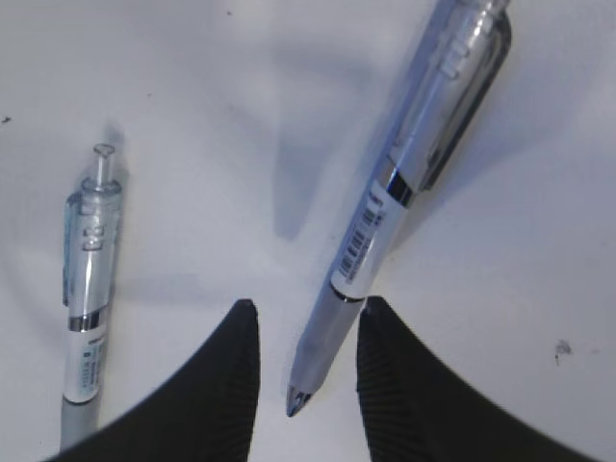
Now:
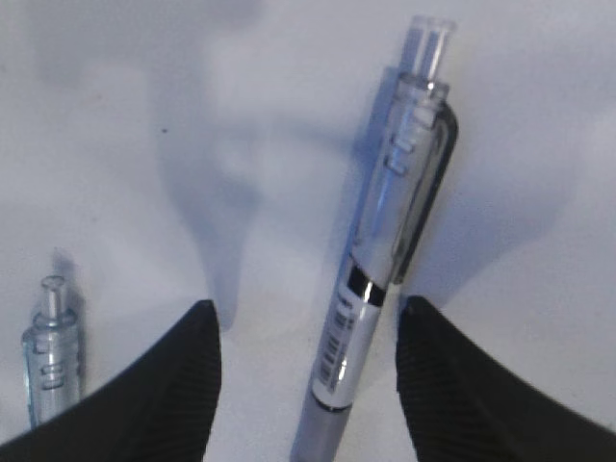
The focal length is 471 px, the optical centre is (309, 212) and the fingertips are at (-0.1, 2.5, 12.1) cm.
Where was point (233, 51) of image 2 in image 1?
out of view
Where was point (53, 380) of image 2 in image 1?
[93, 243]
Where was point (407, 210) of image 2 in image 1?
[450, 117]
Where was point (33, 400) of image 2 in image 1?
[70, 261]
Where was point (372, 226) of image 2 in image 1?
[414, 129]
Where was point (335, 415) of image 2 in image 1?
[349, 305]
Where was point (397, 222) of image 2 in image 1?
[439, 127]
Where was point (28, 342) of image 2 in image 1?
[73, 204]
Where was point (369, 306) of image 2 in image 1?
[398, 205]
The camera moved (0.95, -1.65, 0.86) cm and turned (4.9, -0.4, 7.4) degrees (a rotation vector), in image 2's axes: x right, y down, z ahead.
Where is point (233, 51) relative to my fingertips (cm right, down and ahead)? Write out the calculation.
Match in image 1: out of view, so can't triangulate
Depth by eye ≈ 10.2 cm
Right of the camera = (x − centre x) × depth / focal length = (233 − 309) × 10.2 / 471 = -1.6 cm
Down from the camera = (y − centre y) × depth / focal length = (51 − 212) × 10.2 / 471 = -3.5 cm
Offset = (right, down, depth) − fingertips = (-1.6, -3.5, 10.2) − (-0.1, 2.5, 12.1) = (-1.5, -6.0, -1.9) cm
Would the fingertips close on that exact spot? no
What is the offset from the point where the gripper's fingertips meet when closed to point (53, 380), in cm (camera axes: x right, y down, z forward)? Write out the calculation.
Match in image 1: (93, 243)
Lens distortion: small
Corrected for the turn = (93, 243) rotated by (-4.9, 0.4, -7.4) degrees = (103, 311)
Disparity in y = 311 − 380 = -69 px
Pixels from centre = 311 − 212 = 99 px
Depth = (focal length × move down − pixels from centre × move ahead) / disparity = (471 × (-1.65) − 99 × 0.86) / (-69) = (-777.15 − 85.14) / (-69) = -862.29 / (-69) = 12.5 cm
Right of the camera = (x − centre x) × depth / focal length = (53 − 309) × 12.5 / 471 = -6.8 cm
Down from the camera = (y − centre y) × depth / focal length = (380 − 212) × 12.5 / 471 = 4.5 cm
Offset = (right, down, depth) − fingertips = (-6.8, 4.5, 12.5) − (-0.1, 2.5, 12.1) = (-6.7, 2.0, 0.4) cm
Would the fingertips close on that exact spot? no
